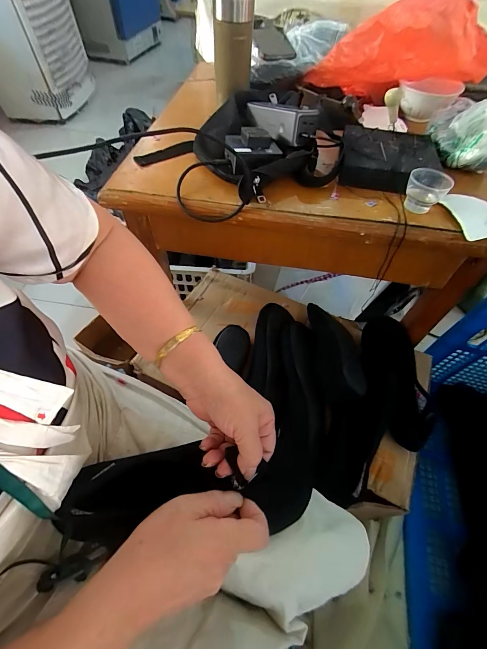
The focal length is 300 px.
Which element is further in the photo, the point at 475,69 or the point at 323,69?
the point at 323,69

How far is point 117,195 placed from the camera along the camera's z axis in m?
0.445

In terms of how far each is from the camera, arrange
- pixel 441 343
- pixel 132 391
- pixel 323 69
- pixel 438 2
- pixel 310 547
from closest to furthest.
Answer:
pixel 310 547 < pixel 132 391 < pixel 438 2 < pixel 323 69 < pixel 441 343

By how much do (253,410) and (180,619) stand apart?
0.219 meters

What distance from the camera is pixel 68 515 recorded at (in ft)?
0.847

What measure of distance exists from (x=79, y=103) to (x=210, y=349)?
2.184 meters

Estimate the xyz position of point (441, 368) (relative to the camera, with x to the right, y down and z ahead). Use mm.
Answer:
(526, 118, 795)

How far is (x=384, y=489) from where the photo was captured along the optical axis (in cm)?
50.3

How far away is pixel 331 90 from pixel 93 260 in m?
0.641

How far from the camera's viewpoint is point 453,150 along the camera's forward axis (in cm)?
50.0

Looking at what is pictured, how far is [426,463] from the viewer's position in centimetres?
76.7

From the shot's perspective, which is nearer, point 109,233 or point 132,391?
point 109,233

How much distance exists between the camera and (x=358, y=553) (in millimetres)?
313

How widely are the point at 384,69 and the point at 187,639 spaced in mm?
897

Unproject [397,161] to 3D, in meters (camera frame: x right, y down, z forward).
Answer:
(0.235, -0.250, 0.457)

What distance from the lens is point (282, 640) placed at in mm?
299

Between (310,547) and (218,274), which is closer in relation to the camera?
(310,547)

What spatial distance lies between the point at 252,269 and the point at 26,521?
0.646 meters

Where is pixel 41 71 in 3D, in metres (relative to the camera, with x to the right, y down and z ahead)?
(-1.024, -1.284, 1.518)

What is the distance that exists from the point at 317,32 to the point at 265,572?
975 mm

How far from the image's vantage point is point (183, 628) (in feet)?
0.942

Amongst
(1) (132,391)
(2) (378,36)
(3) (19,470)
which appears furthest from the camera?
(2) (378,36)

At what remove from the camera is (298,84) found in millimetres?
634
